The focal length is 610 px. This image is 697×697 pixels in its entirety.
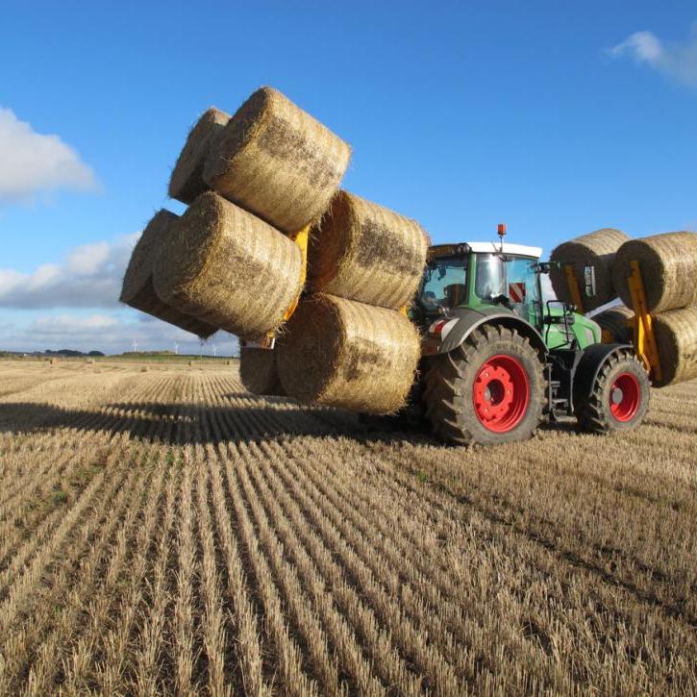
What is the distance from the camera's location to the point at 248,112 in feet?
17.1

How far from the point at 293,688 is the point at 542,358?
563 cm

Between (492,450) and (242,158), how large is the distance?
12.3ft

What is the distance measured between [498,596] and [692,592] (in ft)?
3.20

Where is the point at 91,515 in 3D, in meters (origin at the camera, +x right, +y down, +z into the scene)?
(-1.79, 1.17, 4.28)

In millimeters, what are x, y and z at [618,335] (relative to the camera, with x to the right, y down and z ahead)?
(4195, -209, 9523)

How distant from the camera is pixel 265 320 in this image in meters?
5.41

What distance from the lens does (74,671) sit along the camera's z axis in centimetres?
226

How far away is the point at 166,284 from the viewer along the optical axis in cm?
532

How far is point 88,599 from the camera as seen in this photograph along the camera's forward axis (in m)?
2.94

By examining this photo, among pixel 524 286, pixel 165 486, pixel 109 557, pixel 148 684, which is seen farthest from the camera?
pixel 524 286

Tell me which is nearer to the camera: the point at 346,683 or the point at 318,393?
the point at 346,683

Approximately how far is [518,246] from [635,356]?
2707 millimetres

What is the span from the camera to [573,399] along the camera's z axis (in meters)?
7.71

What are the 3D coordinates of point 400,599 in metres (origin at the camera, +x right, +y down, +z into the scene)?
(0.25, 1.19, 2.90)

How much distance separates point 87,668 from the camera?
2.31 meters

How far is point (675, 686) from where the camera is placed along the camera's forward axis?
2.17 metres

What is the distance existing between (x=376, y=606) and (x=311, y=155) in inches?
150

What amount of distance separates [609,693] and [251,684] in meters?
1.27

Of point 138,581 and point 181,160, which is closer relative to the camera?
point 138,581

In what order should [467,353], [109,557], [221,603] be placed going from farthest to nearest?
[467,353], [109,557], [221,603]

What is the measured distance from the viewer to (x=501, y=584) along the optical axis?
10.0 ft

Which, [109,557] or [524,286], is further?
[524,286]
